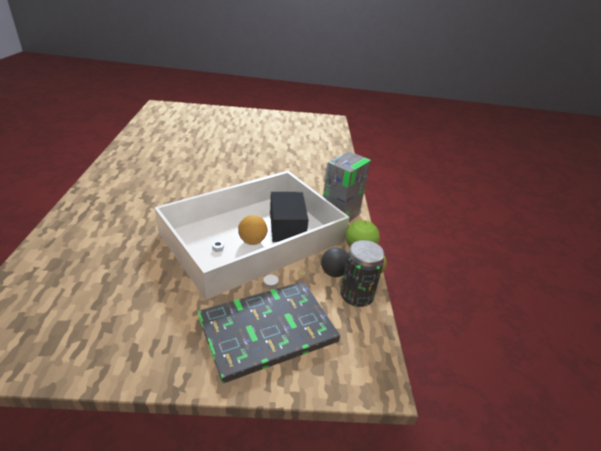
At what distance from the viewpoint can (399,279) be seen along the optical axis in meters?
1.869

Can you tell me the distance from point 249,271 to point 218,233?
0.187 metres

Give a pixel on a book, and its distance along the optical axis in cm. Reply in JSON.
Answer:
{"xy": [265, 330], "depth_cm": 75.8}

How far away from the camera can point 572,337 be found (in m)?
1.674

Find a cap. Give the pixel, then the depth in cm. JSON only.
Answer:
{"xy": [270, 282], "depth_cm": 87.0}

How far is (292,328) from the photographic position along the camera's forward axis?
2.513 feet

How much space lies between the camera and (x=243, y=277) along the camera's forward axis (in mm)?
864

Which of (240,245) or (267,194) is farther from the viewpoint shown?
(267,194)

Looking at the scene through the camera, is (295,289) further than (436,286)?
No

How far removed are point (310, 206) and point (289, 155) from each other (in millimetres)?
353

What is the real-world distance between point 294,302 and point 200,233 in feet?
1.071

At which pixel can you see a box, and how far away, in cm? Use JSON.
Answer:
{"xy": [288, 215], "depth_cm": 97.4}

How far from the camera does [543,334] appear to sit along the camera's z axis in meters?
1.671

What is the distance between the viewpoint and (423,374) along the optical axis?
147.0 cm

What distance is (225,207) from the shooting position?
1071 millimetres

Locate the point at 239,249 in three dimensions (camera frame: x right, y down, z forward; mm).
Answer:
(-145, 56, 965)

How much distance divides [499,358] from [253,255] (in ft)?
3.933

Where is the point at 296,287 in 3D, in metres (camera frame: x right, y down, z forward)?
(-0.009, 0.130, 0.855)

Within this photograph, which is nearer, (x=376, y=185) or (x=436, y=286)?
(x=436, y=286)

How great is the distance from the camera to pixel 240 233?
946 millimetres
